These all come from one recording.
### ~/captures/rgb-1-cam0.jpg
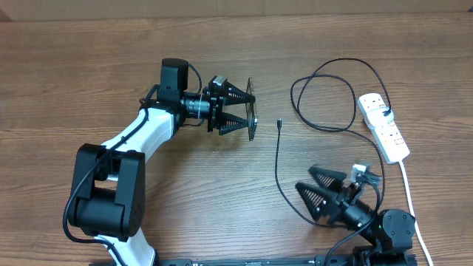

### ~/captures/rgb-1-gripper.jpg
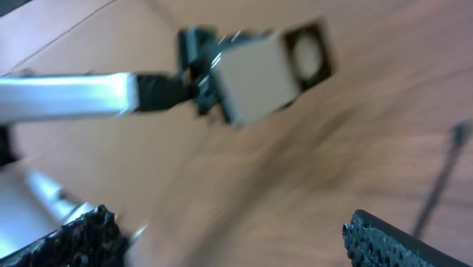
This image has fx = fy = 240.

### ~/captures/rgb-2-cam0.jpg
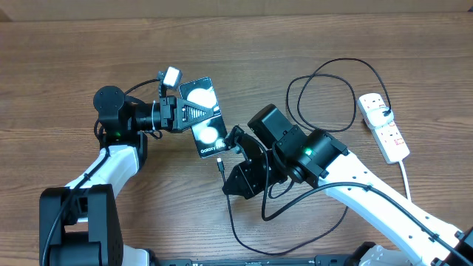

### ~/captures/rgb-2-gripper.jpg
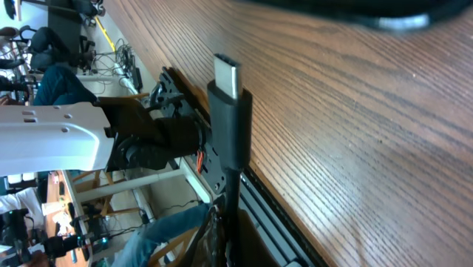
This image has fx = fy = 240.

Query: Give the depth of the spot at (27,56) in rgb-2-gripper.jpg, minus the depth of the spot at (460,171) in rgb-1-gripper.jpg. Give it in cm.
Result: 232.1
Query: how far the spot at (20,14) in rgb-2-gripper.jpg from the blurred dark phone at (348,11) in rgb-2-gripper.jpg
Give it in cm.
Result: 392.2
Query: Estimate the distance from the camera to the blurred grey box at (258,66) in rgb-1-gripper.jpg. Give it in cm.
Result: 23.8
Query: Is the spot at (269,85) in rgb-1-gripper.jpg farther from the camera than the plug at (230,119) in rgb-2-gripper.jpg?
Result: Yes
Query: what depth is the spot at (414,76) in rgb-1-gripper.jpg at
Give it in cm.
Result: 34.8
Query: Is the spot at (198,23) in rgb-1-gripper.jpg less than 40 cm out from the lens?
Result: No
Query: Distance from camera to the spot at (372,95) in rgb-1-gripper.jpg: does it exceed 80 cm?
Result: No
